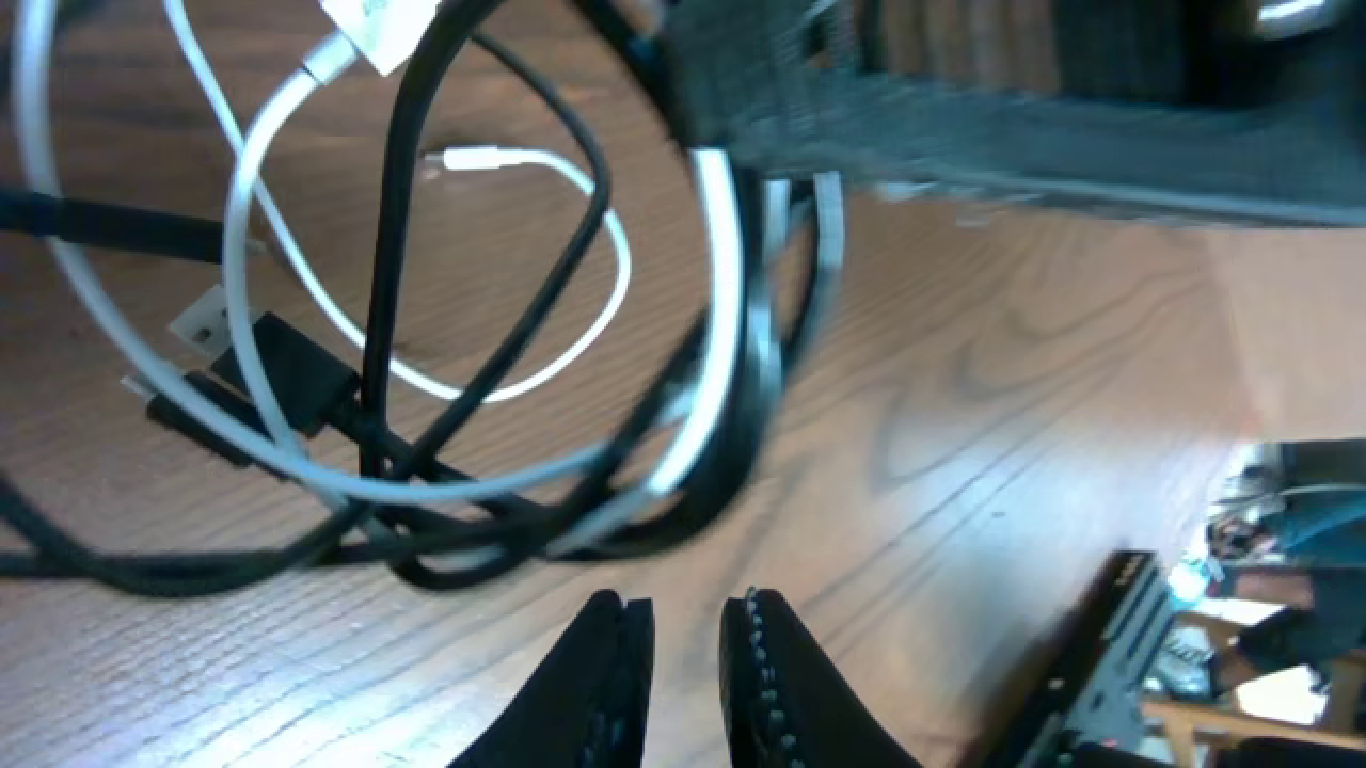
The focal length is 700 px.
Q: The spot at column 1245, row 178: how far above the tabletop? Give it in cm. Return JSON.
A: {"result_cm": 21.5}
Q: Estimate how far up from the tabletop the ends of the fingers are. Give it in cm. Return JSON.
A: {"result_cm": 15.4}
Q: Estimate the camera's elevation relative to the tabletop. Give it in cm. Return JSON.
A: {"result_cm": 23.5}
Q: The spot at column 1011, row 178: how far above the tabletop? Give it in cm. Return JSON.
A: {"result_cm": 19.9}
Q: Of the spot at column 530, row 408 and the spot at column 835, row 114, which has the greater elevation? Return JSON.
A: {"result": "spot at column 835, row 114"}
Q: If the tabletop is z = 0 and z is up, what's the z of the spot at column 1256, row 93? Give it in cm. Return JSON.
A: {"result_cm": 21.7}
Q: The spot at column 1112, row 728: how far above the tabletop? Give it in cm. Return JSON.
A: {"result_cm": 3.6}
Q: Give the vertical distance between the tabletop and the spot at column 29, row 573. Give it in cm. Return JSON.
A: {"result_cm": 0.0}
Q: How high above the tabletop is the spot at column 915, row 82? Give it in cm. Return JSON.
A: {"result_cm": 19.6}
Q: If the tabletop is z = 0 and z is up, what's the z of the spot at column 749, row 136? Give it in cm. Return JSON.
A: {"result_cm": 18.3}
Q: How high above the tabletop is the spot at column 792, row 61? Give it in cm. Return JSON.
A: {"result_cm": 18.9}
